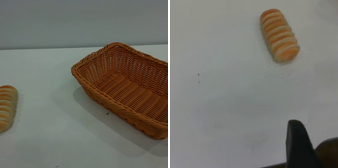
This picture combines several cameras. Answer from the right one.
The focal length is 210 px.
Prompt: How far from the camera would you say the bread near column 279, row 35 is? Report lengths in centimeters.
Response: 47.1 centimeters

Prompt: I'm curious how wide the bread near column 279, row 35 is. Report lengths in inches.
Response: 2.5 inches

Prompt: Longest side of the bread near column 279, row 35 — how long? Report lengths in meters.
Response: 0.133 meters

